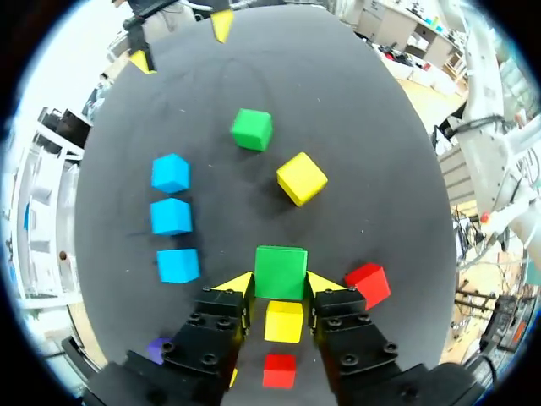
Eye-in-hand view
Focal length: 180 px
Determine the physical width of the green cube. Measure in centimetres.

3.2 centimeters

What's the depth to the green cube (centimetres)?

10.2 centimeters

